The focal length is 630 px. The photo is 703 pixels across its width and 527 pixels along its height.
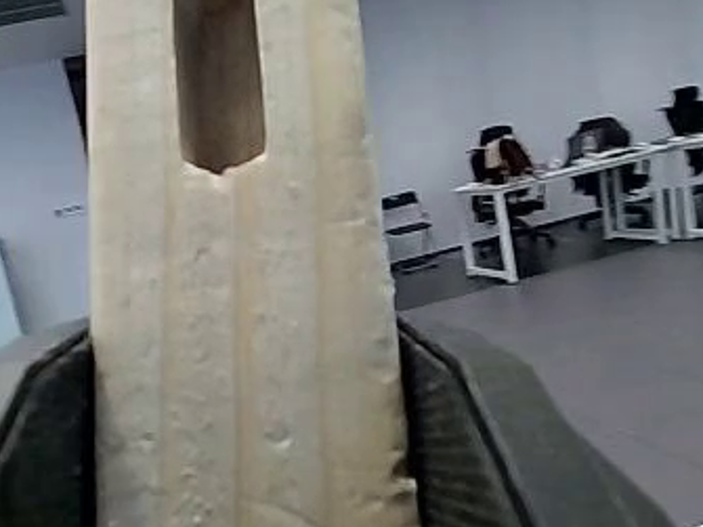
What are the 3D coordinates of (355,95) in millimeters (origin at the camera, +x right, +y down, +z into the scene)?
(0, -22, 87)

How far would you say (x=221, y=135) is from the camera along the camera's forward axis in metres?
0.094

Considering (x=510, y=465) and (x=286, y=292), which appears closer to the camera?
(x=510, y=465)

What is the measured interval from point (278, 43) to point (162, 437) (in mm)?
54

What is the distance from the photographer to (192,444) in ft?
0.242

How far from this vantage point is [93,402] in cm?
7.5

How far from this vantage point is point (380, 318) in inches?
3.13

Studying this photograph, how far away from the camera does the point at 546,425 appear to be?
2.51 inches

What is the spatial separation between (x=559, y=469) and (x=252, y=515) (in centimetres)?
3.5

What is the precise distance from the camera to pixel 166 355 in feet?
0.251

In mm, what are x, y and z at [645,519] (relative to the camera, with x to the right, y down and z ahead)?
(25, 22, 56)

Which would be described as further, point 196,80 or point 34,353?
point 196,80

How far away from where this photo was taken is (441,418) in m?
0.070

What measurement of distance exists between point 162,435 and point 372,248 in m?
0.035

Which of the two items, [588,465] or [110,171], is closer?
[588,465]

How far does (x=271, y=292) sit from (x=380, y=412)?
20mm

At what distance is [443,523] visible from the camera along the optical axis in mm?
69

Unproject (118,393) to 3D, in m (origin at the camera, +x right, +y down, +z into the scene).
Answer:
(-0.029, 0.016, 0.075)

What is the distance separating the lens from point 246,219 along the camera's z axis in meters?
0.082

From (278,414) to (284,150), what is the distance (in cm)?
3.4
